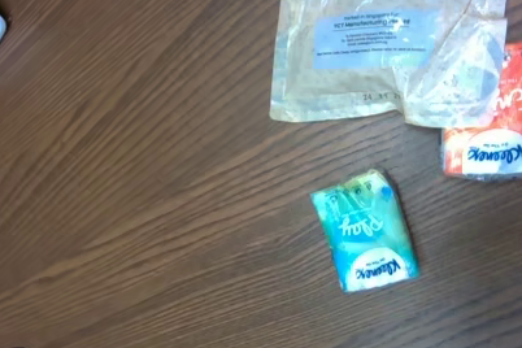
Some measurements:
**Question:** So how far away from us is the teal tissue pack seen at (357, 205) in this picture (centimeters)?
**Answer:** Approximately 27.1 centimeters.

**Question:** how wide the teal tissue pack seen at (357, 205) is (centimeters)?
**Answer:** About 4.8 centimeters.

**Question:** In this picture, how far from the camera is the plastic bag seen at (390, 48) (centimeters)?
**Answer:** Depth: 25.4 centimeters.

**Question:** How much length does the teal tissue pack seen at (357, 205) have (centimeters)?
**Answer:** Estimated 7.2 centimeters.

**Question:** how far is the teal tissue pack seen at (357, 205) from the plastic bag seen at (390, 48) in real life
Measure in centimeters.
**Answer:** Around 9.7 centimeters.

